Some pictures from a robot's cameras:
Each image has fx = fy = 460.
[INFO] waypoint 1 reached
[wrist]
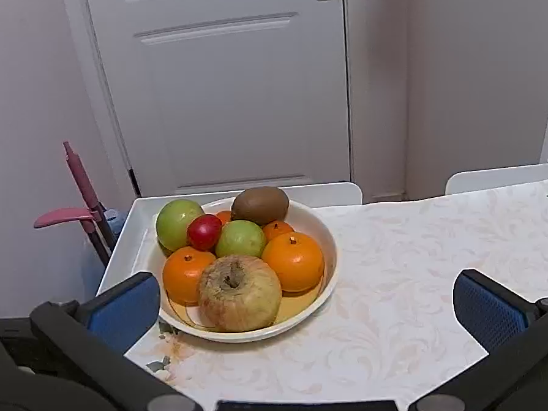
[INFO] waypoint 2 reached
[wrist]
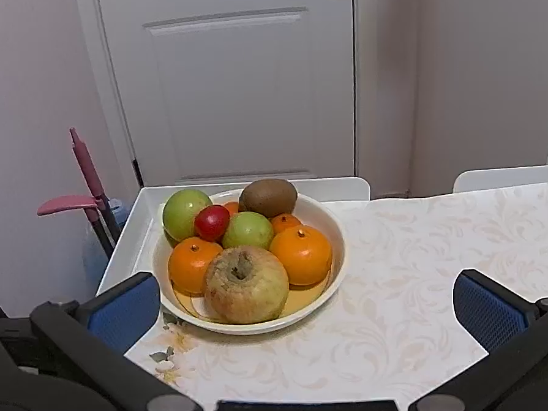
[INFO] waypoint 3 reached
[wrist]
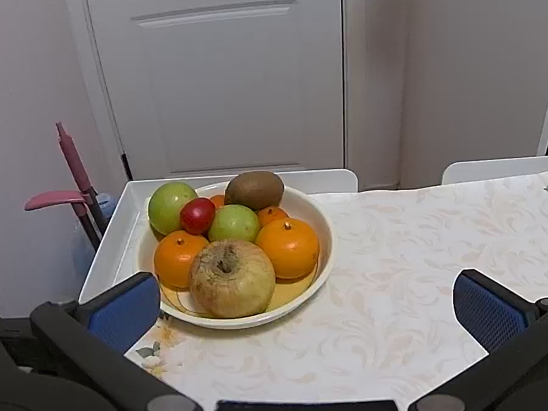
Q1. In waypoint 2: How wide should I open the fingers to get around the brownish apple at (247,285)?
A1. 2.8 in

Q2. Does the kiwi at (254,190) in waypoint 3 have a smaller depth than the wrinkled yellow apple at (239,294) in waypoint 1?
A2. No

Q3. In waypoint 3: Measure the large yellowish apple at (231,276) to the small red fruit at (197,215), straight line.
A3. 3.3 in

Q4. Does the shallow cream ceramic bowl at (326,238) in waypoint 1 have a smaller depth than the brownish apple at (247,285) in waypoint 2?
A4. No

